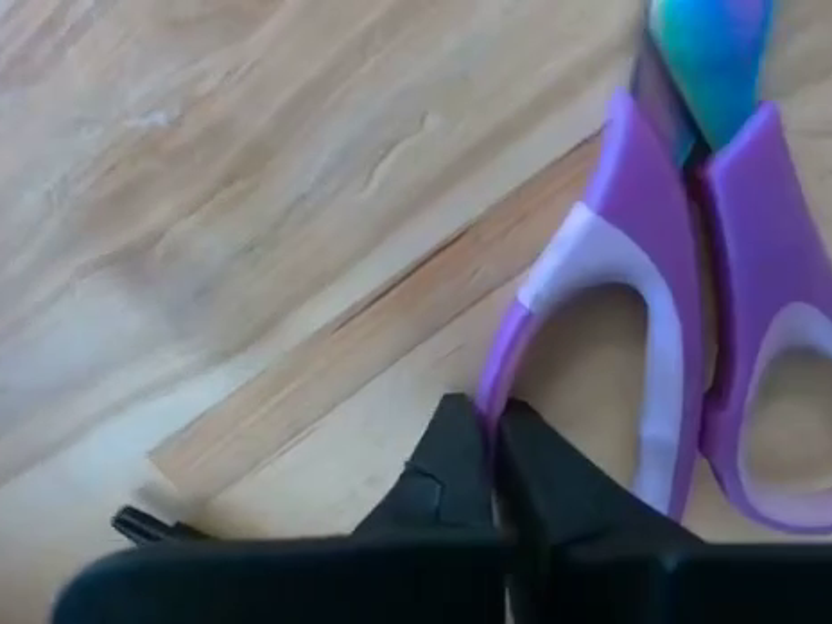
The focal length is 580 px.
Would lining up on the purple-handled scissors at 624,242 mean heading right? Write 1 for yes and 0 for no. 1
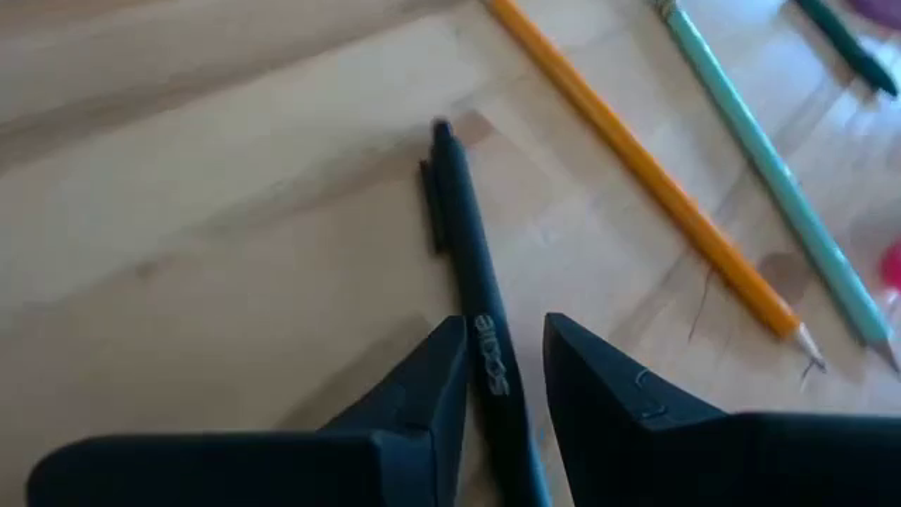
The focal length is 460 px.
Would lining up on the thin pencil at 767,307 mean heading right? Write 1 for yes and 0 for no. 1
